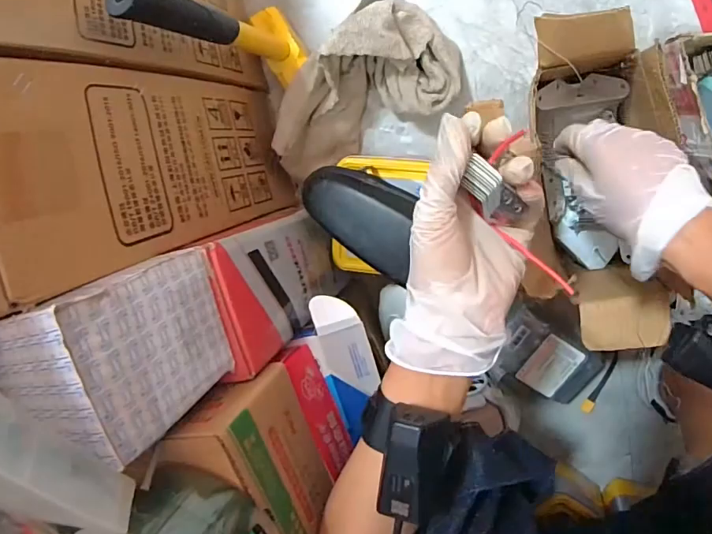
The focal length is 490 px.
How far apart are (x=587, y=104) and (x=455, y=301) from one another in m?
0.277

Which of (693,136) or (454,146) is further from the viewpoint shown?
(693,136)

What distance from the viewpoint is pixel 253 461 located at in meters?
0.281

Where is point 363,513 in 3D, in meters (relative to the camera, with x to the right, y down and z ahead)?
(0.004, 0.169, 0.301)

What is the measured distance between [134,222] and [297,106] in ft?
0.826

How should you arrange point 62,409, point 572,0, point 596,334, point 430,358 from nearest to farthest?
1. point 62,409
2. point 430,358
3. point 596,334
4. point 572,0

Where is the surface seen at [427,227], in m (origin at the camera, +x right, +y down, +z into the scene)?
(0.039, -0.021, 0.260)

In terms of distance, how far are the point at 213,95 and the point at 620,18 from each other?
0.368 metres

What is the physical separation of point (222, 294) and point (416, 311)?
0.133 metres

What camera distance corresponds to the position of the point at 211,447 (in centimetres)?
26.2

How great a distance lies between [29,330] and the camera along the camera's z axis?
20.7 centimetres

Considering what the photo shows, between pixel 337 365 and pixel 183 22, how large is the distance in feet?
1.003

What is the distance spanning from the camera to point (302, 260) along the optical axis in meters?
0.439

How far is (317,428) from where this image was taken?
37.9 cm

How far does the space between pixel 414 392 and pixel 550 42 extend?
0.278m

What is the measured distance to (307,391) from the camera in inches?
15.06

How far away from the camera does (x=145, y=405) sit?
245 mm

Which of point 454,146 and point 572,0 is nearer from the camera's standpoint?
point 454,146

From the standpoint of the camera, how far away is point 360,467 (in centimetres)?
30.8

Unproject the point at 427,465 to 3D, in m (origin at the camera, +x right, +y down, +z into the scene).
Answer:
(0.039, 0.110, 0.250)

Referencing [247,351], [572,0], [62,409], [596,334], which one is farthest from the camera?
[572,0]

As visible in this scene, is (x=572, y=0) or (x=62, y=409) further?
(x=572, y=0)

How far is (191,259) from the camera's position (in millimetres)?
307
